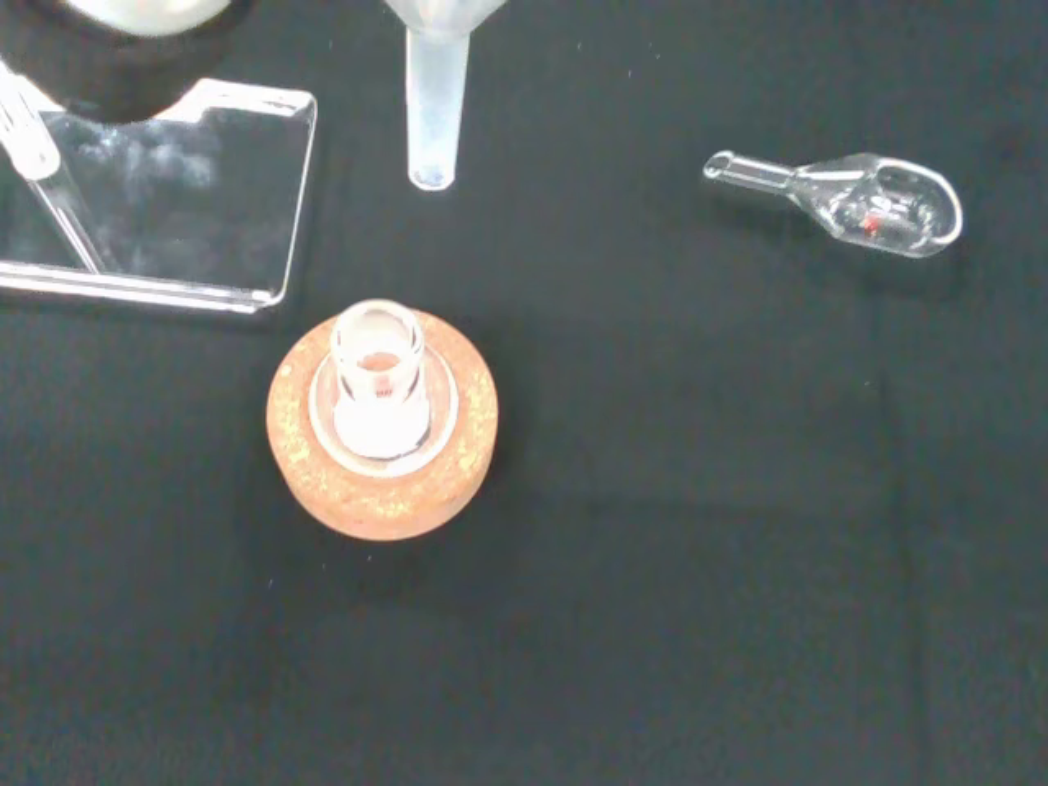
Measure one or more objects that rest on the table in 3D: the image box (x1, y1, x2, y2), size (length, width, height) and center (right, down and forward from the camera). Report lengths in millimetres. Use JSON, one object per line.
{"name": "pear-shaped glass flask", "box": [704, 151, 963, 259], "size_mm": [104, 34, 19], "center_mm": [129, -82, 418]}

